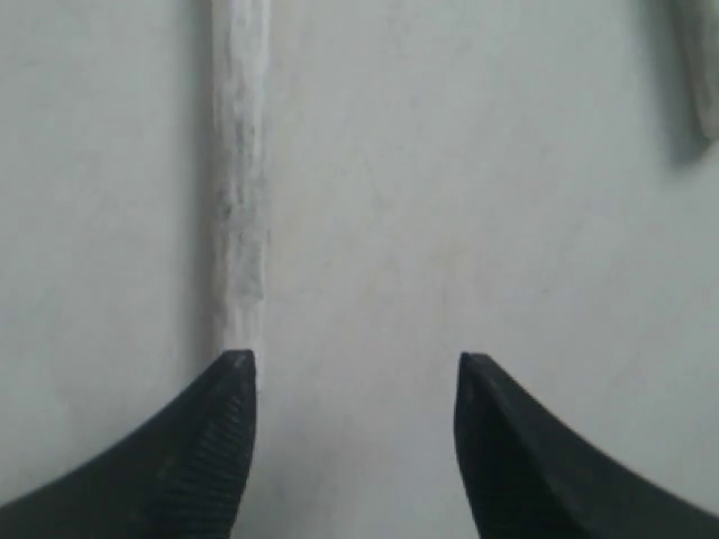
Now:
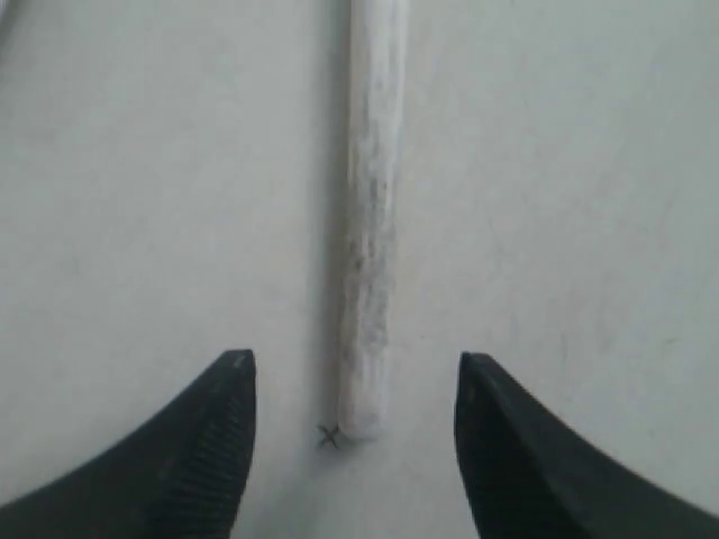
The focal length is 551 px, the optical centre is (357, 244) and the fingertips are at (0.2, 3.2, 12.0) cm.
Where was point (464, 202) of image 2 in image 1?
[338, 149]
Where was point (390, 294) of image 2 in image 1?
[263, 244]
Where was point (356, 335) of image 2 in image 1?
[227, 287]
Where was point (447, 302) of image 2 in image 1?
[325, 252]
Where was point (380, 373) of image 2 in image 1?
[254, 327]
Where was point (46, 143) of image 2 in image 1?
out of view
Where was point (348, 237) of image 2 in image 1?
[215, 184]
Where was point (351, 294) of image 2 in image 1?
[220, 244]
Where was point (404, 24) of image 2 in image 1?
out of view
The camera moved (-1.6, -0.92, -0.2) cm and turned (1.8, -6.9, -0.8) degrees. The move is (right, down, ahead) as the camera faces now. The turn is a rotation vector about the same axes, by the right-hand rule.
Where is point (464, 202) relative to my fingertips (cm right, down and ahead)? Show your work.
In image 1: (338, 149)
Lens distortion: small
Without the rotation = (338, 149) rotated by (-1.8, 6.9, 0.8) degrees = (406, 167)
Parallax in x = 406 − 464 = -58 px
Pixels from centre = 406 − 357 = 49 px
Depth = (focal length × move right − pixels from centre × move ahead) / parallax = (551 × (-1.6) − 49 × (-0.2)) / (-58) = (-881.6 − (-9.8)) / (-58) = -871.8 / (-58) = 15.0 cm
Right of the camera = (x − centre x) × depth / focal length = (464 − 357) × 15.0 / 551 = 2.9 cm
Down from the camera = (y − centre y) × depth / focal length = (202 − 244) × 15.0 / 551 = -1.1 cm
From the fingertips = (right, down, depth) − fingertips = (2.9, -1.1, 15.0) − (0.2, 3.2, 12.0) = (2.7, -4.3, 3.0) cm
If I closed now, would that point be between the fingertips? no
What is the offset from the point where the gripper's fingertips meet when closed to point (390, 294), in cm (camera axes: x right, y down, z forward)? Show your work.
In image 1: (263, 244)
Lens distortion: small
Without the rotation = (263, 244) rotated by (-1.8, 6.9, 0.8) degrees = (330, 260)
Parallax in x = 330 − 390 = -60 px
Pixels from centre = 330 − 357 = -27 px
Depth = (focal length × move right − pixels from centre × move ahead) / parallax = (551 × (-1.6) − (-27) × (-0.2)) / (-60) = (-881.6 − 5.4) / (-60) = -887 / (-60) = 14.8 cm
Right of the camera = (x − centre x) × depth / focal length = (390 − 357) × 14.8 / 551 = 0.9 cm
Down from the camera = (y − centre y) × depth / focal length = (294 − 244) × 14.8 / 551 = 1.3 cm
From the fingertips = (right, down, depth) − fingertips = (0.9, 1.3, 14.8) − (0.2, 3.2, 12.0) = (0.7, -1.9, 2.8) cm
If I closed now, would that point be between the fingertips? no
